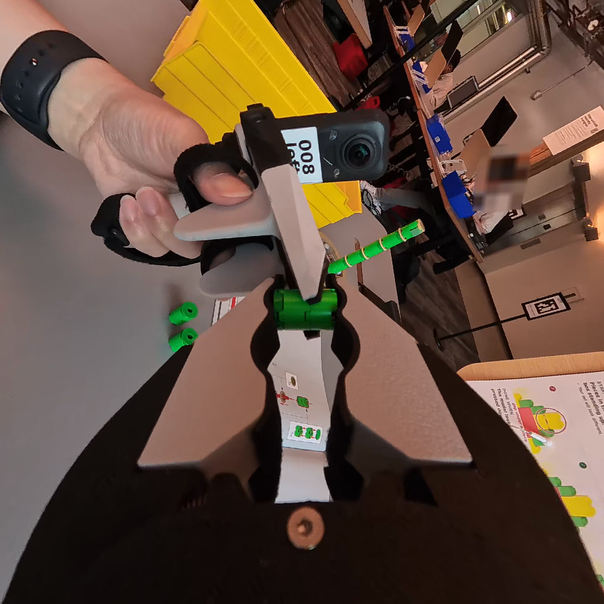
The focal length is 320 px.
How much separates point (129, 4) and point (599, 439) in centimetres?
76.1

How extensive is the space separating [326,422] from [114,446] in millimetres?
347

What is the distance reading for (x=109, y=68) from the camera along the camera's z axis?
193 millimetres

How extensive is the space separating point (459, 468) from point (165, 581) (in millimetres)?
53

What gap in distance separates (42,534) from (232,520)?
3.3cm

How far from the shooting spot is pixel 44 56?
18.1 centimetres

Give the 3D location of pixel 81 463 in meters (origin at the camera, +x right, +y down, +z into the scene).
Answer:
(-0.044, 0.033, 0.064)

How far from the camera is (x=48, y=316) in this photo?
0.745 ft

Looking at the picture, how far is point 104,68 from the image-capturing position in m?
0.190

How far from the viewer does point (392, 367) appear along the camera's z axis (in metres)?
0.085

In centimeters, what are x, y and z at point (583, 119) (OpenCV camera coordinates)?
(252.0, -161.6, 276.8)

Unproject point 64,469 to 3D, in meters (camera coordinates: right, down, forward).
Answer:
(-0.149, 0.106, 0.203)

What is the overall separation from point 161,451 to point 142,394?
0.061 ft

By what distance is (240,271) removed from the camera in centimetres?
16.9

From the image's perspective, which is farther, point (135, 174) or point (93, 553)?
point (135, 174)

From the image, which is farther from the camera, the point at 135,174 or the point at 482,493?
the point at 135,174

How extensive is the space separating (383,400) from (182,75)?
0.400m

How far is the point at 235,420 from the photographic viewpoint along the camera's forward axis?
7.2 centimetres

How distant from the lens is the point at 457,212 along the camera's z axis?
86.62 inches

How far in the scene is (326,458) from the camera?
376 millimetres
